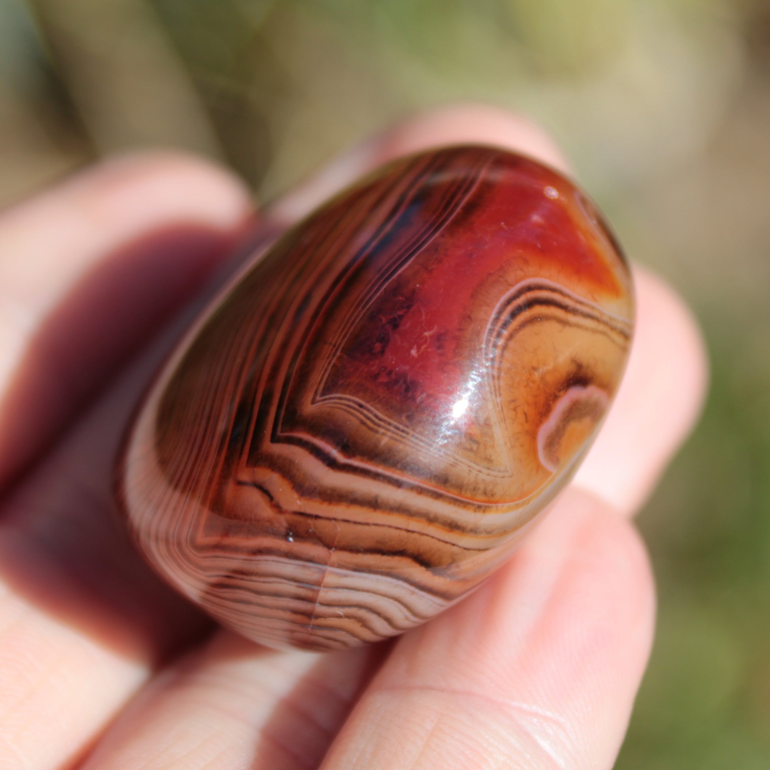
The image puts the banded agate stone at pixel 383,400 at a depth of 8.1 centimetres.
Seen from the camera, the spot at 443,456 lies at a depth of 8.1 centimetres.
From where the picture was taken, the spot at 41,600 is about 9.7 centimetres away.
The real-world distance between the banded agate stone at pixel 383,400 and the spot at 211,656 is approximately 3.0 centimetres.
